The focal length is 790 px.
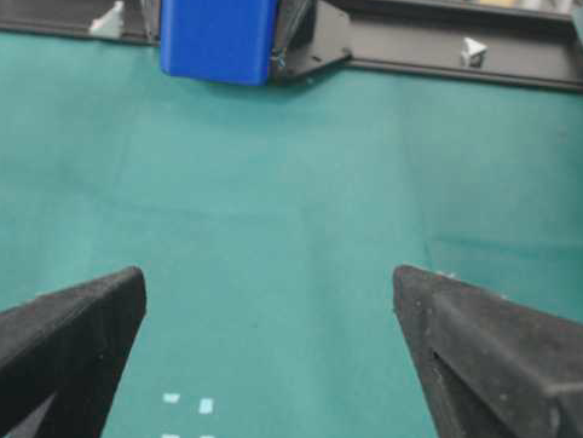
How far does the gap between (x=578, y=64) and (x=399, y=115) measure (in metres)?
0.242

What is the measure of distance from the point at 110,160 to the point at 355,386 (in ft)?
0.857

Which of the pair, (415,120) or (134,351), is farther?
(415,120)

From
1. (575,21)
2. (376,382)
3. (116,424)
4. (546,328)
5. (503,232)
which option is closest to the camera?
(546,328)

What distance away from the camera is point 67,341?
11.4 centimetres

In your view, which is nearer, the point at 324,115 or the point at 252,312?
the point at 252,312

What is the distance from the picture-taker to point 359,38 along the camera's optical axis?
0.788 meters

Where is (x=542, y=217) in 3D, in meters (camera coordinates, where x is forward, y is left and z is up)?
(0.617, -0.195, 0.001)

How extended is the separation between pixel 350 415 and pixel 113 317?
0.329 metres

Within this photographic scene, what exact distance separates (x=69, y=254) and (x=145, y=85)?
22.3 cm

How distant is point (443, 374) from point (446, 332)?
1.1 centimetres

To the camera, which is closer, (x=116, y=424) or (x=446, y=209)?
(x=116, y=424)

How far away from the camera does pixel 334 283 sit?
0.528m

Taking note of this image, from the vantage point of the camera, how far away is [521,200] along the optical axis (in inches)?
24.79

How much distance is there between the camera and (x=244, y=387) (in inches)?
17.62

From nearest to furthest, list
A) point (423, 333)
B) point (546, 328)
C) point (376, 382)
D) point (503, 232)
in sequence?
point (546, 328), point (423, 333), point (376, 382), point (503, 232)

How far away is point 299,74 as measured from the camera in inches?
27.54

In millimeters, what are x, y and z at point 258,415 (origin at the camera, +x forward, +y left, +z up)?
(434, 18, -109)

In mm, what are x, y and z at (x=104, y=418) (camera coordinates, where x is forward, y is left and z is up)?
(134, 32, -34)

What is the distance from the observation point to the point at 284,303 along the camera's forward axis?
0.506 metres

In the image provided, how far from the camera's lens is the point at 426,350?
0.452 ft

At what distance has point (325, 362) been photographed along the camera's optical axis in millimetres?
473

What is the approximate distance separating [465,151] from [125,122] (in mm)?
283
